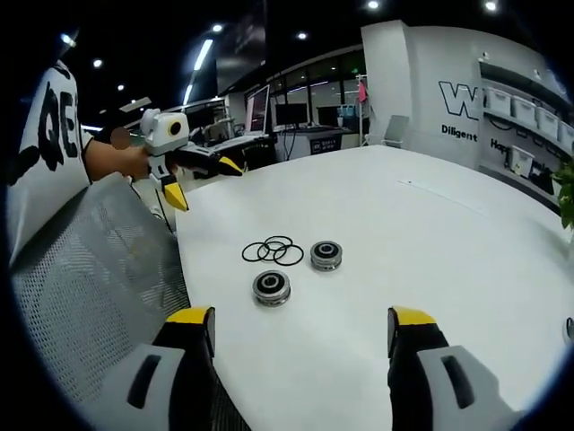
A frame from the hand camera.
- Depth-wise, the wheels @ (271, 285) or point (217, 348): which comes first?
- Point (217, 348), it seems.
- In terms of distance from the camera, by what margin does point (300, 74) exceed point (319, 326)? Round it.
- Point (300, 74) is farther by 338 cm.
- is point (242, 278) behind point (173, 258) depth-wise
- No
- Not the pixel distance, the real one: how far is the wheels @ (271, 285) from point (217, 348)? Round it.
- 9 cm
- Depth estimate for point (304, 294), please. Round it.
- Point (304, 294) sits about 21 cm away.
